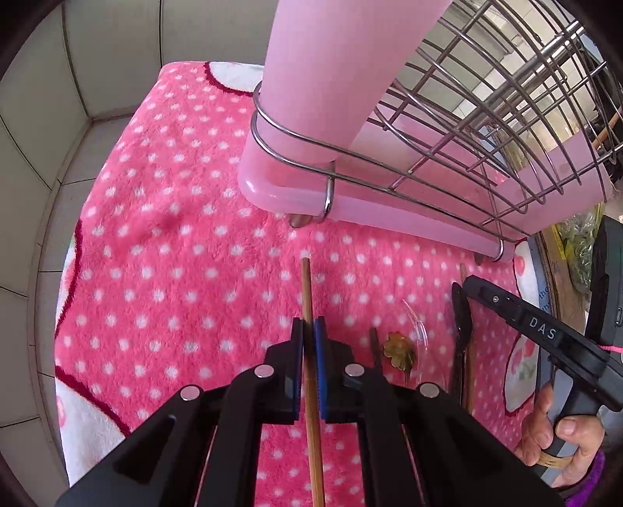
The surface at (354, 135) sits 10.9 cm from the camera.
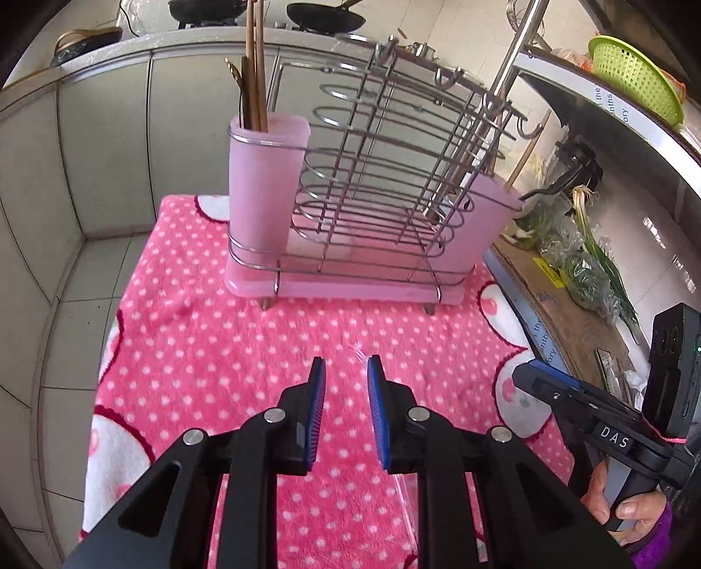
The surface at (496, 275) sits 45.8 cm from the camera.
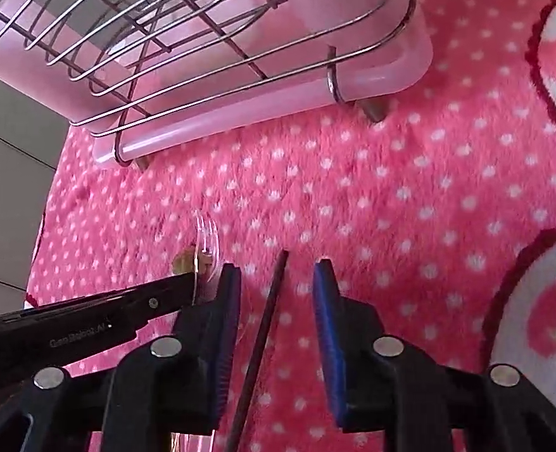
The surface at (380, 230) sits 18.6 cm from the camera.
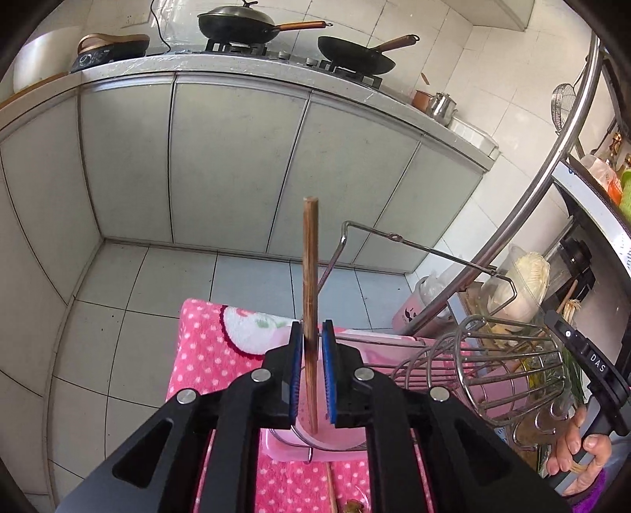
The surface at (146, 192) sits 68.7 cm from the camera.
